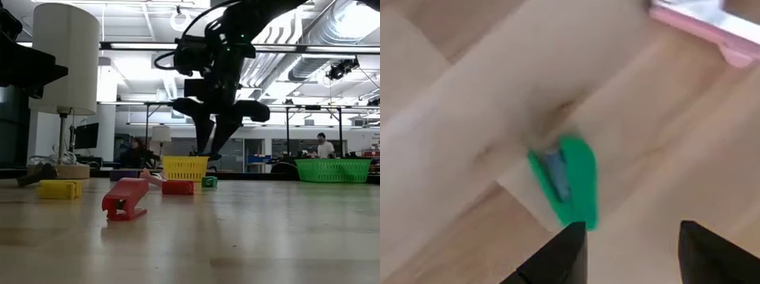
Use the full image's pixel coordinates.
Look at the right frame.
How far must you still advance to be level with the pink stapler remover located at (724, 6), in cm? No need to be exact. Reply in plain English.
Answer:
The along-axis distance from the fingertips to the pink stapler remover located at (724, 6) works out to 7 centimeters.
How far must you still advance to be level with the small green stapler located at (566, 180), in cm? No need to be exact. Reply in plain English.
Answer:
The along-axis distance from the fingertips to the small green stapler located at (566, 180) works out to 5 centimeters.
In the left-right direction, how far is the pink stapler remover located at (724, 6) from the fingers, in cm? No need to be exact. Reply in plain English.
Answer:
Compared with the fingertips, the pink stapler remover located at (724, 6) sits off to the side by 4 centimeters right.
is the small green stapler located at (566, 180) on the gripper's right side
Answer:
no
